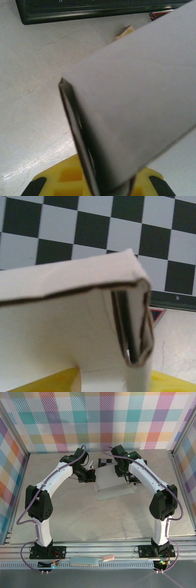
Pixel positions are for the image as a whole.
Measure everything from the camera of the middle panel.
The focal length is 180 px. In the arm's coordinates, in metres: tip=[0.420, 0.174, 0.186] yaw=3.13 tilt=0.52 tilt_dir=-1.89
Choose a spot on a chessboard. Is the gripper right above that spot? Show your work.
Chessboard: at (98, 233)
Where the gripper would land: (90, 341)
Error right in the picture: about 0.011 m
Error up in the picture: about 0.128 m
Picture right, in the arm's axes = (cos(yaw), sin(yaw)) = (cos(3.13), sin(3.13)) = (-1.000, 0.012)
Picture up, in the arm's axes = (-sin(yaw), cos(yaw)) = (-0.012, -1.000)
Move = error right * picture right + error up * picture up = 0.011 * (-1.000, 0.012) + 0.128 * (-0.012, -1.000) = (-0.013, -0.128) m
Goal = tip + move = (0.420, 0.174) + (-0.013, -0.128) = (0.407, 0.046) m
Length of the move = sqrt((-0.013)^2 + (-0.128)^2) = 0.129 m
Lined up (within 0.02 m)? 0.129 >= 0.02, so no
